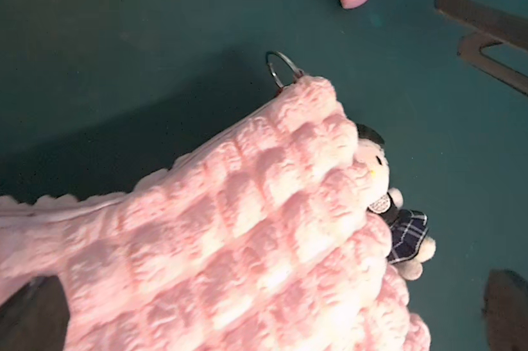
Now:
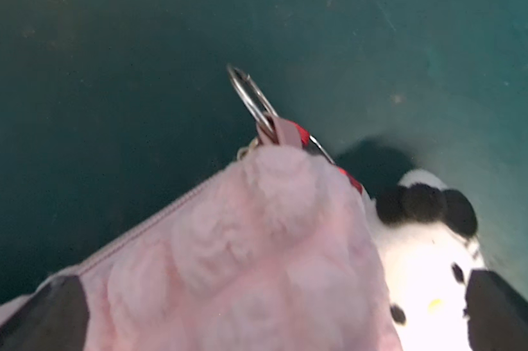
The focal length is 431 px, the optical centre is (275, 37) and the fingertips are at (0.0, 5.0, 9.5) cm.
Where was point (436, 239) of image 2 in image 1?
[366, 139]
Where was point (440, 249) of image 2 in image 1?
[369, 144]
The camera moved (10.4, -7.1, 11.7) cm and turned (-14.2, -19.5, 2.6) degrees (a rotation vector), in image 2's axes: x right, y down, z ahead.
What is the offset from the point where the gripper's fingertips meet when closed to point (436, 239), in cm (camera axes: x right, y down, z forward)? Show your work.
Same point in image 1: (366, 139)
Lens distortion: small
Corrected for the turn = (366, 139) rotated by (14.2, 19.5, -2.6) degrees = (536, 28)
Disparity in y = 28 - 239 = -211 px
Pixels from centre = 28 - 37 = -9 px
Depth = (focal length × move down - pixels from centre × move ahead) / disparity = (431 × (-7.1) - (-9) × 11.7) / (-211) = (-3060.1 - (-105.3)) / (-211) = -2954.8 / (-211) = 14.0 cm
Right of the camera ≈ 5.2 cm
Down from the camera ≈ 6.1 cm
From the fingertips = (right, down, depth) - fingertips = (5.2, 6.1, 14.0) - (0.0, 5.0, 9.5) = (5.2, 1.1, 4.5) cm
Would the fingertips close on that exact spot? no
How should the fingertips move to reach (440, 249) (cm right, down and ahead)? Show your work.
Same point in image 1: (369, 144)
Lens distortion: small
Corrected for the turn = (369, 144) rotated by (14.2, 19.5, -2.6) degrees = (540, 33)
Disparity in y = 33 - 249 = -216 px
Pixels from centre = 33 - 37 = -4 px
Depth = (focal length × move down - pixels from centre × move ahead) / disparity = (431 × (-7.1) - (-4) × 11.7) / (-216) = (-3060.1 - (-46.8)) / (-216) = -3013.3 / (-216) = 14.0 cm
Right of the camera ≈ 5.3 cm
Down from the camera ≈ 6.4 cm
From the fingertips = (right, down, depth) - fingertips = (5.3, 6.4, 14.0) - (0.0, 5.0, 9.5) = (5.3, 1.4, 4.5) cm
Would the fingertips close on that exact spot? no
